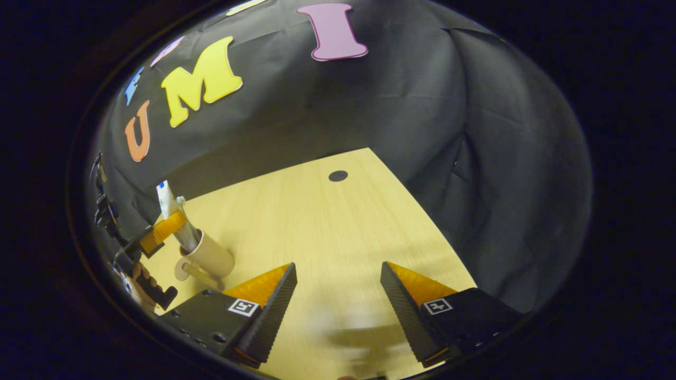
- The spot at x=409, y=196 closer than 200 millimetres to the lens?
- no
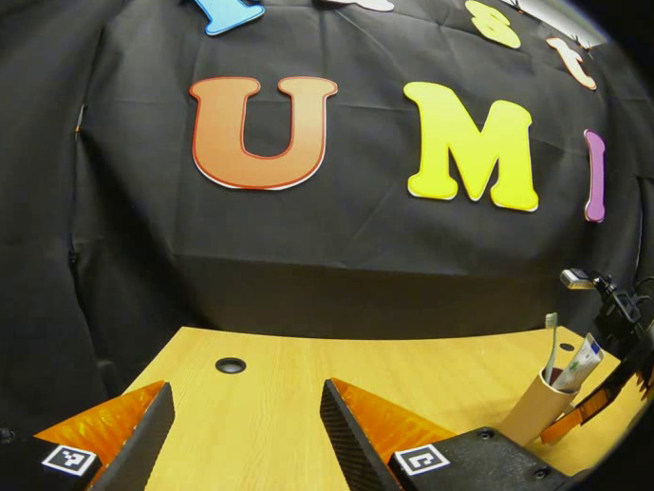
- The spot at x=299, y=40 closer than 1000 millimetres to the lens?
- yes
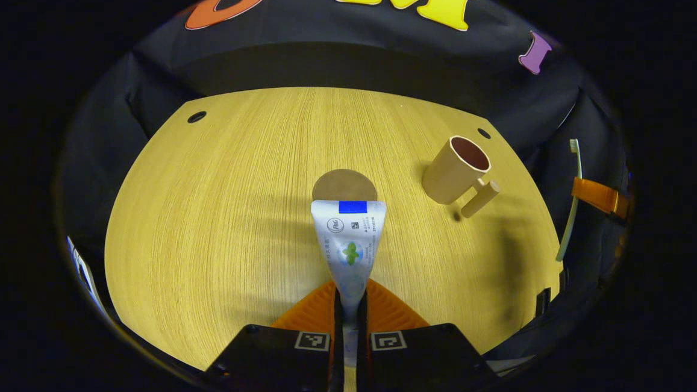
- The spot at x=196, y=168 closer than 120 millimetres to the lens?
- no
